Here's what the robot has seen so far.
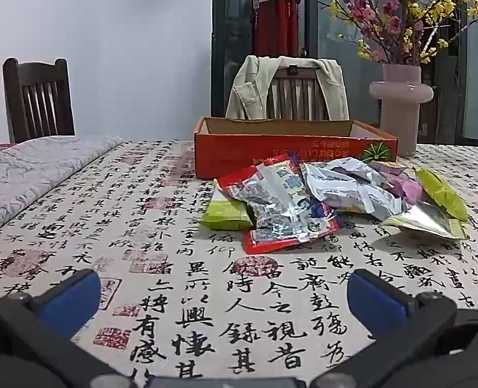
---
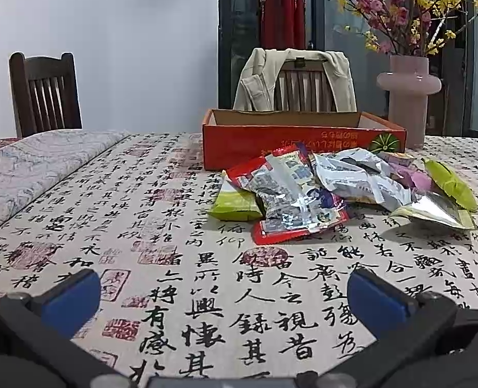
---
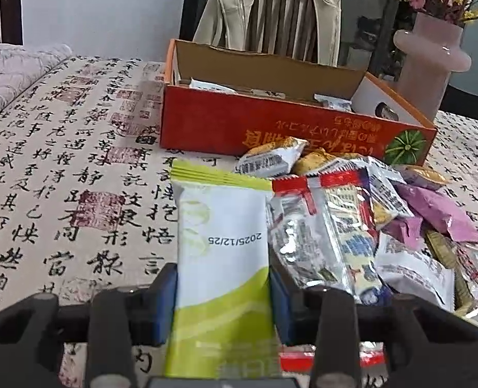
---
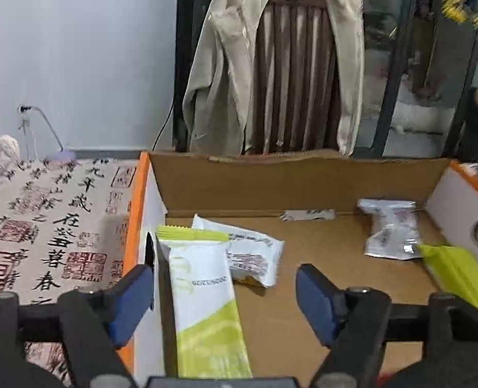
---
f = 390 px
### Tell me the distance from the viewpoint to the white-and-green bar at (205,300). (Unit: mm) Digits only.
240

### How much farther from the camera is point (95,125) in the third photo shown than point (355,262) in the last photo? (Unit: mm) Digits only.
73

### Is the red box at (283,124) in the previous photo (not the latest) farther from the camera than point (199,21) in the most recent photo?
no

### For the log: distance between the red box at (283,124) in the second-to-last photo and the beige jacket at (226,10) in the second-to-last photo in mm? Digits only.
912

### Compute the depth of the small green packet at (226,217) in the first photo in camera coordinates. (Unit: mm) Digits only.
378

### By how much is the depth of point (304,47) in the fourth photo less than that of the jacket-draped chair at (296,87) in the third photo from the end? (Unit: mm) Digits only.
444

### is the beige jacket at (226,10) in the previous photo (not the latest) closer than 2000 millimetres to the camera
yes

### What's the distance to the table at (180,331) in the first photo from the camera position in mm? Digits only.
235

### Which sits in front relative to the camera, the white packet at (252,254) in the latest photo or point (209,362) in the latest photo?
point (209,362) in the latest photo

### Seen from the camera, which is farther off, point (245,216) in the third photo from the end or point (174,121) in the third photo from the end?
point (174,121) in the third photo from the end

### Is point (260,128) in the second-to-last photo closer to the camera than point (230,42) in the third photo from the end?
yes

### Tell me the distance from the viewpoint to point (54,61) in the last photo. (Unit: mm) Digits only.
1399

